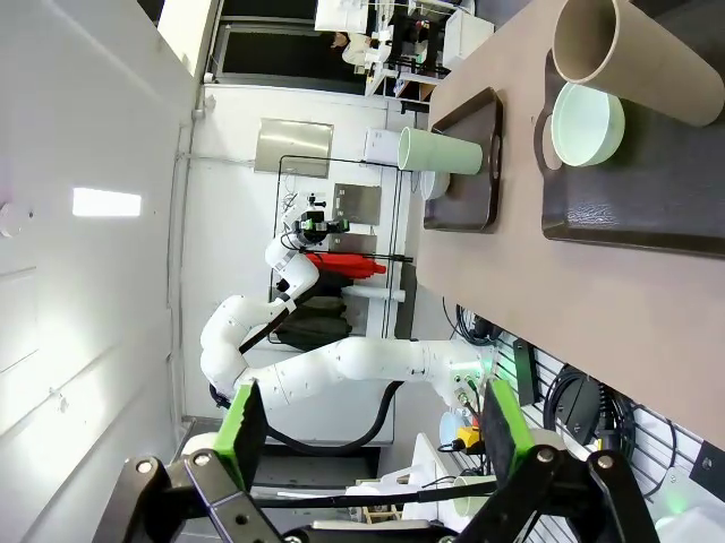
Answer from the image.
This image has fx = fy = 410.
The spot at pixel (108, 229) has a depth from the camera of 2.50m.
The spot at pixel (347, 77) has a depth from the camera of 4.10m.
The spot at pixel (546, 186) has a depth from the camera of 0.53m.
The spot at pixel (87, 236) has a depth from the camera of 2.22m.
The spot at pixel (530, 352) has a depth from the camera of 0.82m.
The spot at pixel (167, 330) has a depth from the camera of 3.86m.
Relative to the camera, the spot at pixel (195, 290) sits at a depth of 4.21m.
